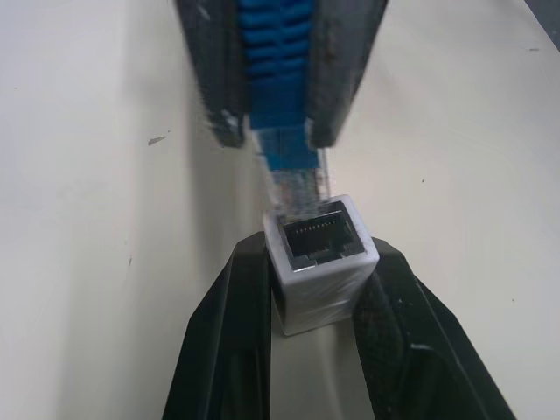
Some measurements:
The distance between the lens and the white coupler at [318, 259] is 7 cm.
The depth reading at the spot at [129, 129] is 13 cm.
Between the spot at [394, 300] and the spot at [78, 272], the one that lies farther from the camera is the spot at [78, 272].
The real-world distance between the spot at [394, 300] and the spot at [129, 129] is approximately 11 cm.
